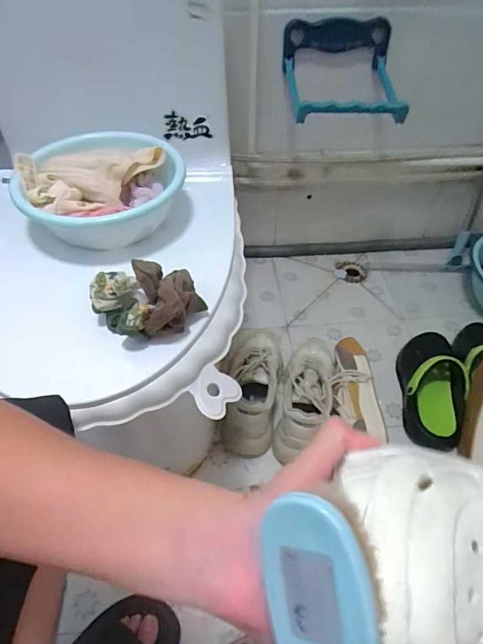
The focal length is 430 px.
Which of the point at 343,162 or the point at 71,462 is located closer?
the point at 71,462

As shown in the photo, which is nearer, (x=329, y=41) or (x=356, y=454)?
(x=356, y=454)

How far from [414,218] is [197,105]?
661 millimetres

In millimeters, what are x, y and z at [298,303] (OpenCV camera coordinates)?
(150, -49, 1154)

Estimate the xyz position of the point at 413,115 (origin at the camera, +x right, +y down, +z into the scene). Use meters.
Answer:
(0.413, -0.495, 1.042)

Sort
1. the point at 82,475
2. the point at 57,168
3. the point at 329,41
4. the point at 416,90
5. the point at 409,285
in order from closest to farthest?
the point at 82,475 < the point at 57,168 < the point at 329,41 < the point at 416,90 < the point at 409,285

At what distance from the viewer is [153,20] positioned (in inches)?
27.41

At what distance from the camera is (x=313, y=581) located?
0.612ft

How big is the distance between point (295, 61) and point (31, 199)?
656 mm

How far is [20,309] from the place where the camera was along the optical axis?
59.3 cm

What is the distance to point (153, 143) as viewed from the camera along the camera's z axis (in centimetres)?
64.5

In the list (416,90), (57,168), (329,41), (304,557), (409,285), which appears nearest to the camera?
(304,557)

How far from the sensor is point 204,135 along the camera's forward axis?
781 millimetres

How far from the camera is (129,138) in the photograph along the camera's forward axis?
26.01 inches

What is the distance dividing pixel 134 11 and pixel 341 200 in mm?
684

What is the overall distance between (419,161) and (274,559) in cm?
111.3

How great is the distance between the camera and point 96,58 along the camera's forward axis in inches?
33.34

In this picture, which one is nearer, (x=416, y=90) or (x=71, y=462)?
(x=71, y=462)

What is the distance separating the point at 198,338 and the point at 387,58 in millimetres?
796

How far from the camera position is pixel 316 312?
1126 millimetres

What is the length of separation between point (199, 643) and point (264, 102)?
1.130m

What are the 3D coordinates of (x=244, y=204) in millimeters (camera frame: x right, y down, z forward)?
(8, -317, 1169)

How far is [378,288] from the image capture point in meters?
1.172
